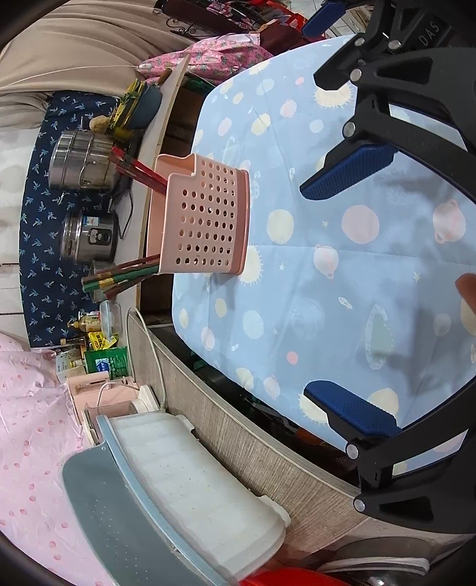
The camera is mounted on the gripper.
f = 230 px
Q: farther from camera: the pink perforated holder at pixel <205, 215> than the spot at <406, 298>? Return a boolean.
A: true
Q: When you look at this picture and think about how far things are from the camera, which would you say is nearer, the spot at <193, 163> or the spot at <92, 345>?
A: the spot at <193, 163>
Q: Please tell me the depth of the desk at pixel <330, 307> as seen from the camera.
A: 265 mm
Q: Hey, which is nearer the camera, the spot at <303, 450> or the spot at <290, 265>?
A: the spot at <290, 265>
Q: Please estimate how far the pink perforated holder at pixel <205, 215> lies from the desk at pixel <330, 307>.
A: 210 mm
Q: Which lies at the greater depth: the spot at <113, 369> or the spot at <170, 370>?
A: the spot at <113, 369>
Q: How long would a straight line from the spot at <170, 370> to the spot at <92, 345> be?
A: 672 mm
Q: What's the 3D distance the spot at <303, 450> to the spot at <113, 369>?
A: 680 mm
